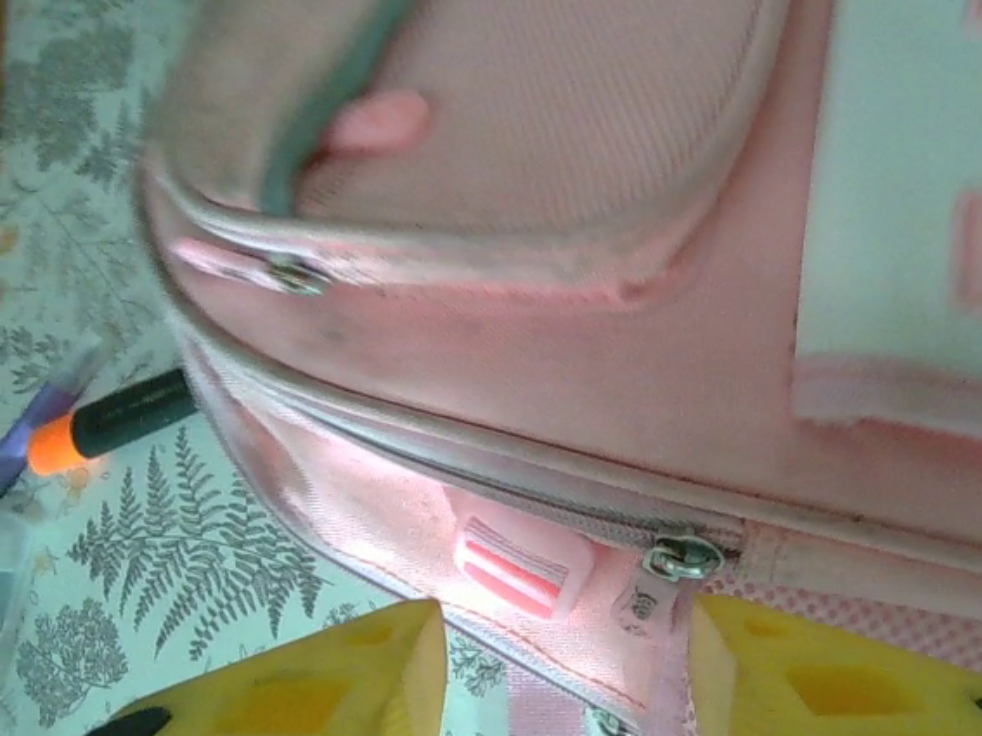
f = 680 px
does moving the pink strap buckle at (511, 568) to the marker at (122, 416) mean bringing it closer to the camera or farther from the camera?
farther
Which way — right or left — should the gripper move to back off from the pink strap buckle at (511, 568)?
right
gripper left or right of the marker at (122, 416)?
right
To get to the marker at (122, 416), does the pink strap buckle at (511, 568) need to travel up or down in the frame?
up
